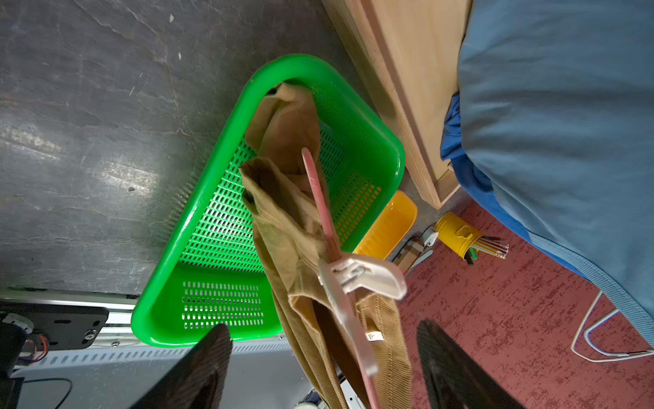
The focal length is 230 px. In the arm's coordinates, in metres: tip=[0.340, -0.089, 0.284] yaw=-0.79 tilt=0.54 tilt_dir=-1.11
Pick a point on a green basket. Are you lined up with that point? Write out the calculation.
Green basket: pixel (207, 287)
Going straight down, the gripper lands at: (232, 158)
Gap right in the picture ≈ -0.077 m
Gap up in the picture ≈ -0.227 m
Picture right, in the arm's axes = (cos(yaw), sin(yaw)) = (cos(-0.79), sin(-0.79)) = (0.704, -0.710)
Picture up, in the arm's axes = (-sin(yaw), cos(yaw)) = (0.710, 0.704)
Move = gap right × picture right + gap up × picture up = -0.077 × (0.704, -0.710) + (-0.227) × (0.710, 0.704) = (-0.215, -0.105) m
Target = tip + move = (0.340, -0.089) + (-0.215, -0.105) = (0.125, -0.194) m
Length of the move = √((-0.215)² + (-0.105)²) = 0.239 m
Lined up (within 0.02 m)? 0.239 ≥ 0.02, so no
